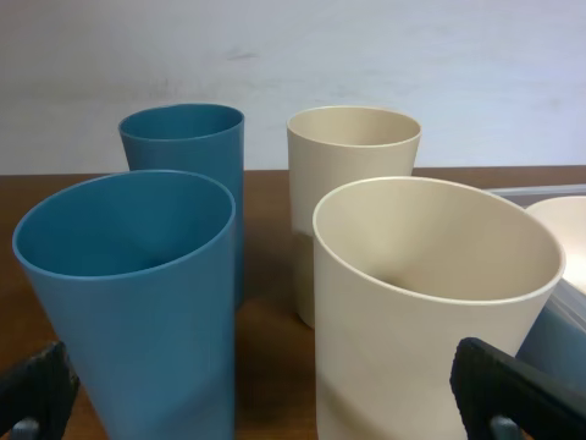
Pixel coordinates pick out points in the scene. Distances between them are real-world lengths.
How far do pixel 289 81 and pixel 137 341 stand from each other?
489mm

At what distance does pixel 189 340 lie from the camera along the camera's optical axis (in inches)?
6.03

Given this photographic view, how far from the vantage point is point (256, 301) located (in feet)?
1.19

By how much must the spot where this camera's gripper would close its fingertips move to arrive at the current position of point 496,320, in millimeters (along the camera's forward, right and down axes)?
(27, 68, -4)

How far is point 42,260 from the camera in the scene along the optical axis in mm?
155

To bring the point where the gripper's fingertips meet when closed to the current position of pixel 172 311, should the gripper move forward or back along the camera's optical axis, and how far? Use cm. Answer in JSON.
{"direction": "forward", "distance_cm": 4.5}

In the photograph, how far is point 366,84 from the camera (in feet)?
1.87

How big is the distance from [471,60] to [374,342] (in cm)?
54.6

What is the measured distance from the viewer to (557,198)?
1.093ft

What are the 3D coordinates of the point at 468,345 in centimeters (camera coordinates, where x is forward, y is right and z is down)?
(9.2, 3.9, 2.8)

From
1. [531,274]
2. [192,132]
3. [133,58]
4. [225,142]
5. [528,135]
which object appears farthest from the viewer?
[528,135]

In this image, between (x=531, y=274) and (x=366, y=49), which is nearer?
(x=531, y=274)

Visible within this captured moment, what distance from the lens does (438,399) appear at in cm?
13.9

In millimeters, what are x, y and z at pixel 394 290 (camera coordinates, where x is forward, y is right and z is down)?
(119, 30, 21)

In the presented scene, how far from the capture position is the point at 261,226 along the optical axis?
480 mm

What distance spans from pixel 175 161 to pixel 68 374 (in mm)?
174

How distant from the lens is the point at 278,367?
0.981 ft

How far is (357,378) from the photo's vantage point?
0.500ft

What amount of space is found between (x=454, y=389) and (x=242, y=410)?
205mm

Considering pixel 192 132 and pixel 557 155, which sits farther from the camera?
pixel 557 155

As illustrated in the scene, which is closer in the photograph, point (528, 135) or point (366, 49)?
point (366, 49)

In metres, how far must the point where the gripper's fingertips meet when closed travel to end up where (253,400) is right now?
0.20

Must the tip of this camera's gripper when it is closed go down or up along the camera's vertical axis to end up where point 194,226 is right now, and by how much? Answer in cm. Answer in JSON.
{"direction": "up", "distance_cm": 3.1}

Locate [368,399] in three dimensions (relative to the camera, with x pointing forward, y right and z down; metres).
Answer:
(0.153, 0.028, 0.069)

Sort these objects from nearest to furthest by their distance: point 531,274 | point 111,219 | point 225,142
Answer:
point 531,274 < point 111,219 < point 225,142

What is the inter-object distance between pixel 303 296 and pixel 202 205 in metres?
0.17

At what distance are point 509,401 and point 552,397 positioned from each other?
1.1cm
